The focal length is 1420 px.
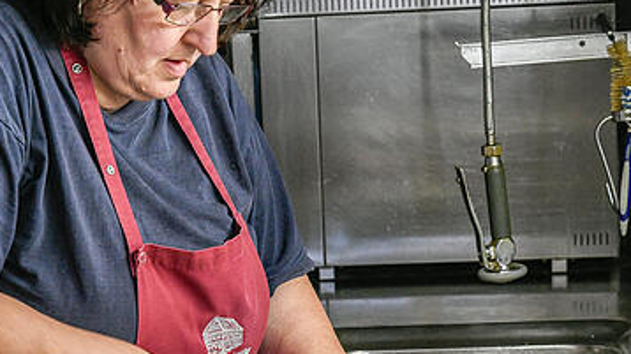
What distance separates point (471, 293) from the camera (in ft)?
7.83

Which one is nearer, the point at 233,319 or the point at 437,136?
the point at 233,319

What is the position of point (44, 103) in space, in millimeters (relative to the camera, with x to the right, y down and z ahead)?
(-266, -73, 1388)

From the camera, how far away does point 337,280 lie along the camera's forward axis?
8.23ft

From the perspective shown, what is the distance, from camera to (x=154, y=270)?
57.6 inches

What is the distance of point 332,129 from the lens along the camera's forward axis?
2.45 metres

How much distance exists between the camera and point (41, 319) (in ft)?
4.15

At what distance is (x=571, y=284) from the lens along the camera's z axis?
94.4 inches

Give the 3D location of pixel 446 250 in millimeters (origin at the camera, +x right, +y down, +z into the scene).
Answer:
(227, 128, 2468)

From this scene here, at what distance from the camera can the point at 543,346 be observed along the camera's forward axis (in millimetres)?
2110

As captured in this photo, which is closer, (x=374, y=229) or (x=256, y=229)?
(x=256, y=229)

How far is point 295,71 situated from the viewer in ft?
8.00

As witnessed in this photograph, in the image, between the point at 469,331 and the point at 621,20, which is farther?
the point at 621,20

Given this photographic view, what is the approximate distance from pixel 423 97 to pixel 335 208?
0.80 ft

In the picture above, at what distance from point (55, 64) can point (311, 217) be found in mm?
1086

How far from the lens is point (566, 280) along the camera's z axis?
2412 millimetres

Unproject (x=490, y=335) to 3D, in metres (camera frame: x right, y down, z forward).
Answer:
(0.27, 0.24, 2.16)

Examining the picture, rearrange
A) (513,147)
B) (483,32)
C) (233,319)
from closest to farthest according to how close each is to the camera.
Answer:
1. (233,319)
2. (483,32)
3. (513,147)

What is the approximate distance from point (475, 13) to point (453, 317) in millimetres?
519

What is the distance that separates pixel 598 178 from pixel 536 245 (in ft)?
0.50

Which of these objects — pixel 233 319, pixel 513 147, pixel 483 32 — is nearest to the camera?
pixel 233 319

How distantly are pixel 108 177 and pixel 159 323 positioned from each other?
0.16 meters

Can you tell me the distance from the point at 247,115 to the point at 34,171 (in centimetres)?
40
